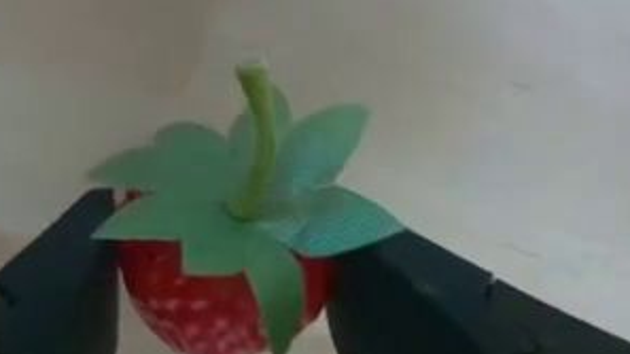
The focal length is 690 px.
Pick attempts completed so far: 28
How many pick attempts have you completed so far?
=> 28 pick attempts
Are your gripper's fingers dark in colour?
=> Yes, they're dark.
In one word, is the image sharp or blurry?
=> Blurry
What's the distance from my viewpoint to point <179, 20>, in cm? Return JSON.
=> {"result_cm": 10.5}
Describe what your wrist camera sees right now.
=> A fake red strawberry with green fabric-like leaves and a curved green stem sits between my dark gripper fingers. Behind it is a plain, pale surface with a few faint marks.
